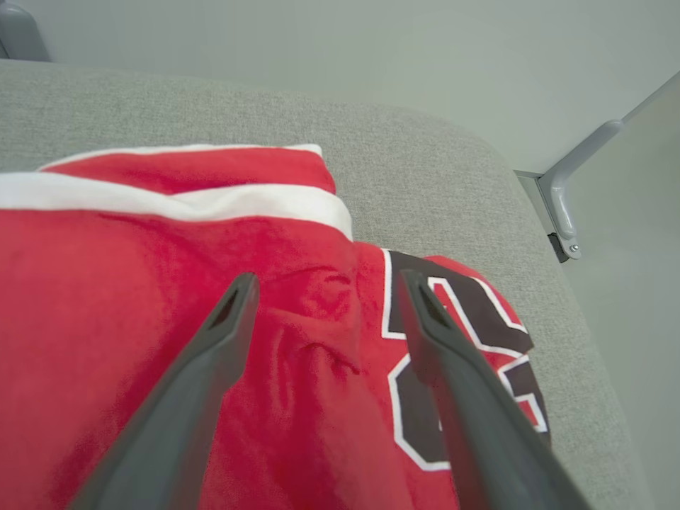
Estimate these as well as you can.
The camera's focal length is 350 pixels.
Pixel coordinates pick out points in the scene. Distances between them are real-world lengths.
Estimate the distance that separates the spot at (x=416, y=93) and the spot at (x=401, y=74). 0.049 meters
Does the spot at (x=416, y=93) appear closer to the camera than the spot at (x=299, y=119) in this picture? no
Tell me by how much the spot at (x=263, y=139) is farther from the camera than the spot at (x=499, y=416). 0.155 meters
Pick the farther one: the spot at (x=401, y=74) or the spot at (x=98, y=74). the spot at (x=401, y=74)
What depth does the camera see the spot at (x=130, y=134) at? 0.190 meters
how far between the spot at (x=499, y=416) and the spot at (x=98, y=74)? 0.273 meters
